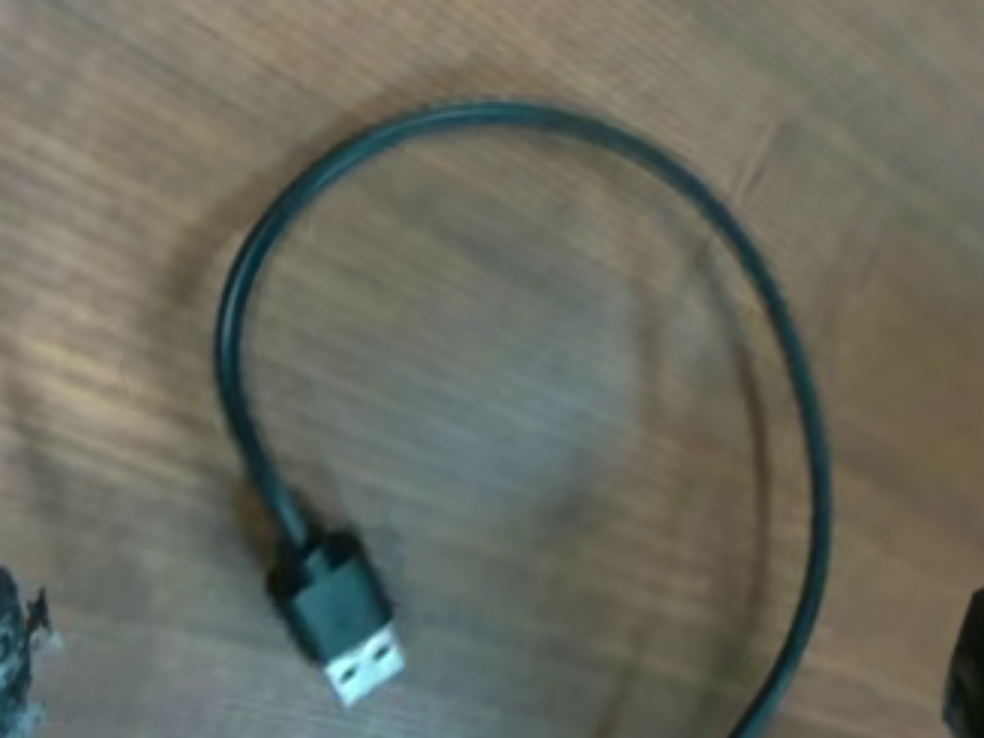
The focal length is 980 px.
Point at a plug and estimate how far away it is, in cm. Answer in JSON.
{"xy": [325, 583], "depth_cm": 14.1}
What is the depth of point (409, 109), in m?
0.143
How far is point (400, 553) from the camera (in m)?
0.157
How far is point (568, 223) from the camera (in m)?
0.160
